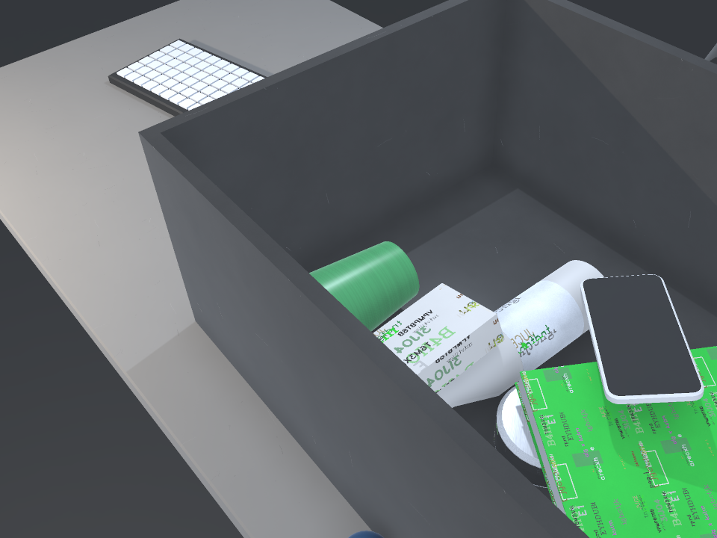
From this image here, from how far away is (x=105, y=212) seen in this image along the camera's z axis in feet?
2.834

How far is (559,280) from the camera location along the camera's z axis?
0.668 metres

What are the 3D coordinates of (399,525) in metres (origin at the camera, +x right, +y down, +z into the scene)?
(0.028, 0.174, 0.516)

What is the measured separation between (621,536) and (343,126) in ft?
1.348

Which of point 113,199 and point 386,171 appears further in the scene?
point 113,199

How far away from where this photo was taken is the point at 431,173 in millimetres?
825

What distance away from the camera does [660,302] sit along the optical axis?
62.0 cm

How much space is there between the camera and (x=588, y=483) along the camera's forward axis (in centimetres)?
53.9

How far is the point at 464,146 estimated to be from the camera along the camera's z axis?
83.5cm

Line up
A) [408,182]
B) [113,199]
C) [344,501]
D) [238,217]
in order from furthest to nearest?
[113,199] → [408,182] → [344,501] → [238,217]

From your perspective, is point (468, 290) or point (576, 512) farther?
point (468, 290)

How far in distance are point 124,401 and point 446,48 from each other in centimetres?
110.2

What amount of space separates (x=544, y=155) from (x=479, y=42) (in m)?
0.139

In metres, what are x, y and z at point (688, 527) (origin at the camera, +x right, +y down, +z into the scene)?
(0.227, 0.178, 0.524)

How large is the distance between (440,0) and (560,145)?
2.132 meters

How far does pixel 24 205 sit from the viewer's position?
0.880m

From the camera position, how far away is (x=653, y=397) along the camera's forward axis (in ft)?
1.789
